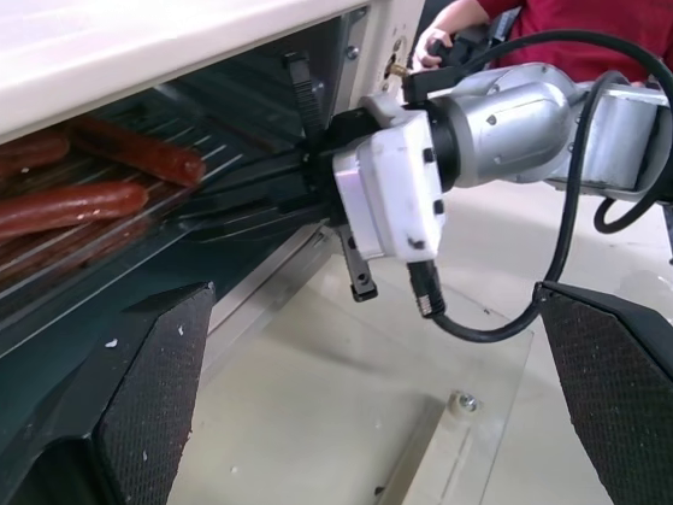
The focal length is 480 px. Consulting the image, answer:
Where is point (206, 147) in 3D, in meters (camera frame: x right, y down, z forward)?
(-0.081, -0.065, 0.293)

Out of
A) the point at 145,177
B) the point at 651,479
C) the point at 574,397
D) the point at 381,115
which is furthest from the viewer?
the point at 145,177

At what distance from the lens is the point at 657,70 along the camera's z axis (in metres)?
0.223

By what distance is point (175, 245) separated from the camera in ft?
0.965

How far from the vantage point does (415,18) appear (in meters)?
0.282

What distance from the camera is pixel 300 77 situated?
201mm

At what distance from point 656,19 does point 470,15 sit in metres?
0.410

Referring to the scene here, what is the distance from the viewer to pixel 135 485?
2.58 inches

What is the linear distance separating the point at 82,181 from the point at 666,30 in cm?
129.6

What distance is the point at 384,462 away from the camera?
243 mm

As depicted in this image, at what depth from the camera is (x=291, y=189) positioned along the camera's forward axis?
8.78 inches

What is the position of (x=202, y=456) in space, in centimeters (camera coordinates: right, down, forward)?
(-6.5, 9.9, 22.7)

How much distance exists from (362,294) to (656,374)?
19.0 cm

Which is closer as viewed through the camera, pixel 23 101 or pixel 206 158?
pixel 23 101

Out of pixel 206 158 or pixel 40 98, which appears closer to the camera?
pixel 40 98

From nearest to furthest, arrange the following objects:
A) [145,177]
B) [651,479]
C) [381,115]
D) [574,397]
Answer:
[651,479]
[574,397]
[381,115]
[145,177]

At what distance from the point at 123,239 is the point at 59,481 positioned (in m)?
0.193

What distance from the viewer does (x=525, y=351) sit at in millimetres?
317

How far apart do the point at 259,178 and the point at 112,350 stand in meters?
0.163

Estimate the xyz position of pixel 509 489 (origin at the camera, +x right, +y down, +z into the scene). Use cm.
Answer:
(9.0, 12.4, 24.6)

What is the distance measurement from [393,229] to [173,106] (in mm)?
213

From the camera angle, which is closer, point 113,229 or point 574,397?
point 574,397

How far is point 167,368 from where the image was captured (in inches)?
3.12
